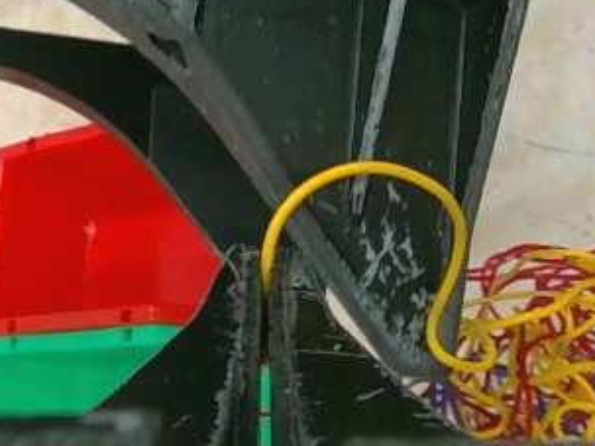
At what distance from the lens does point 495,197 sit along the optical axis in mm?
434

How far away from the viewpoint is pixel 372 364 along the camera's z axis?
0.10 m

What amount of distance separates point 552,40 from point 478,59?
0.985 ft

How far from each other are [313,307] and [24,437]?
0.08 m

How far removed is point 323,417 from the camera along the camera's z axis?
8.0 centimetres

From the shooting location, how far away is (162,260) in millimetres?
541

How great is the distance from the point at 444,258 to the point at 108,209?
17.30 inches

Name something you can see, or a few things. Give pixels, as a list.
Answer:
- yellow cable [366,167]

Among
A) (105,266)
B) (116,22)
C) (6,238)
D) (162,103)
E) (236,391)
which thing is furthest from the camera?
(105,266)

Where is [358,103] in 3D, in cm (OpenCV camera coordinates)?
(1.1, -2.2, 15.5)

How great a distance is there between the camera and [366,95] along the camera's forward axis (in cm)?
15.3

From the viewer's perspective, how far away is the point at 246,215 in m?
0.23

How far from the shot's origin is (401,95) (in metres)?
0.16

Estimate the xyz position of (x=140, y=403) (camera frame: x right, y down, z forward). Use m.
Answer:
(-0.015, 0.018, 0.084)

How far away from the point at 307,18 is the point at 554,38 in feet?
1.03

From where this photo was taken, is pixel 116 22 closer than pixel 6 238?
Yes

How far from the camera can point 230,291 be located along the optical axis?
0.12 metres

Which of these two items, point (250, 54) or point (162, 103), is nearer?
point (250, 54)
